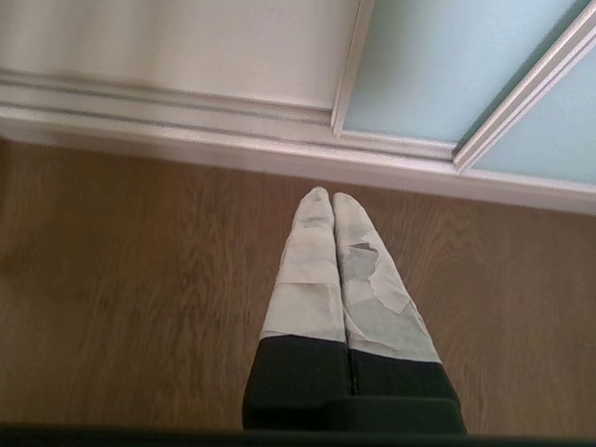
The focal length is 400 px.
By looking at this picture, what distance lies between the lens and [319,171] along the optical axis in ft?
2.30

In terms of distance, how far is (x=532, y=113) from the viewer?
1.617 feet

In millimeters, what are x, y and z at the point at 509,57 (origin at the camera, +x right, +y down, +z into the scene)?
(241, -190, 459)

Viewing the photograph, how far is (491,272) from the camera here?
2.256 ft

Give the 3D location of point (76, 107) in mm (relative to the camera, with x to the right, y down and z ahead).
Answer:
(-373, -195, 667)

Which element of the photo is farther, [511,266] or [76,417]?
[511,266]

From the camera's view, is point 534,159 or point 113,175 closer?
point 534,159

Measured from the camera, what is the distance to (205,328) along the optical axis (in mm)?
641

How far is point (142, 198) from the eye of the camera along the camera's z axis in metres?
0.70

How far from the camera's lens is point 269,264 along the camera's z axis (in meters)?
0.67

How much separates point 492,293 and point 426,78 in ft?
1.26

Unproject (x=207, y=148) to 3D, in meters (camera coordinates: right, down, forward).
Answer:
(-0.155, -0.127, 0.680)

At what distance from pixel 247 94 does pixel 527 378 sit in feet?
2.16

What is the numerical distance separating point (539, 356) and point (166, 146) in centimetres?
71.8

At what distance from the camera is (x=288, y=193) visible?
27.92 inches

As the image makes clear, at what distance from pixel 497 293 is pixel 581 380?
0.615 feet

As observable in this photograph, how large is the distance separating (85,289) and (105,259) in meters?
0.06

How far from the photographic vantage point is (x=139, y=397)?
60.7 centimetres

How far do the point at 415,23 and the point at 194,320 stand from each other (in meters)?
0.52

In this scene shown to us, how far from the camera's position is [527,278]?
691mm
